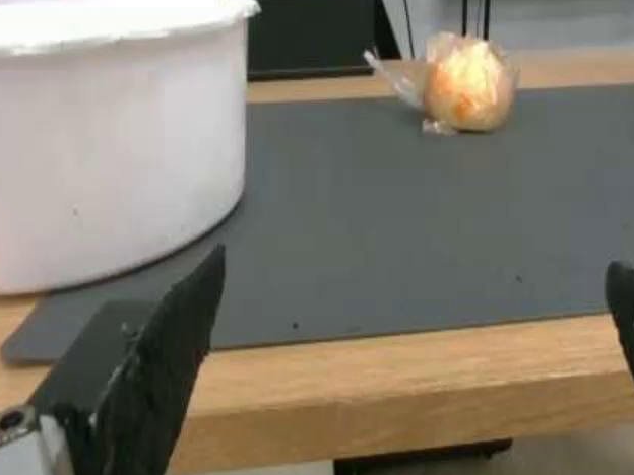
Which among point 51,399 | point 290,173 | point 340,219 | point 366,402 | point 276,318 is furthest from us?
point 290,173

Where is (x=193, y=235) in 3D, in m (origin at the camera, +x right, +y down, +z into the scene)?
(-0.070, 0.000, 0.296)

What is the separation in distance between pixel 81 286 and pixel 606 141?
395mm

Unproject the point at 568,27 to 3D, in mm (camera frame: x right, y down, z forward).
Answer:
(1493, -938, 2835)

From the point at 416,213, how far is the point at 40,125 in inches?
7.93

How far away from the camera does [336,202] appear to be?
0.334 metres

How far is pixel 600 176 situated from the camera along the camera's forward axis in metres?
0.338

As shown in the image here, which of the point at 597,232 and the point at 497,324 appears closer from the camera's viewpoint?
the point at 497,324

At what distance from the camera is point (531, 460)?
115.8 centimetres

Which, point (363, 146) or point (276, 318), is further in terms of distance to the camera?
point (363, 146)

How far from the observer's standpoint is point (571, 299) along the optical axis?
224mm

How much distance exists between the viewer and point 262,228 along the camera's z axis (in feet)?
1.018

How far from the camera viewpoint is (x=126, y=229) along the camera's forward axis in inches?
10.58

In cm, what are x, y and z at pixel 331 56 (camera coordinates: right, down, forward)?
(2.2, -18.4, 68.7)

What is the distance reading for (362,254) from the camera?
10.87 inches

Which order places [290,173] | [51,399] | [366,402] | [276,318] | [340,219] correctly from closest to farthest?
[51,399], [366,402], [276,318], [340,219], [290,173]

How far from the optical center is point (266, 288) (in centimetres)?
25.5

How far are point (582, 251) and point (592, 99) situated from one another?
0.314 meters

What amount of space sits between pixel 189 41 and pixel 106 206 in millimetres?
74

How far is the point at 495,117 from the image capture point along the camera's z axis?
42.7cm

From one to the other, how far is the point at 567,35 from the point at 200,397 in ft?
10.523

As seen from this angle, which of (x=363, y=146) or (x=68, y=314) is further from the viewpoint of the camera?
(x=363, y=146)

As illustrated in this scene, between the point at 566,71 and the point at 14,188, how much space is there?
2.086 ft
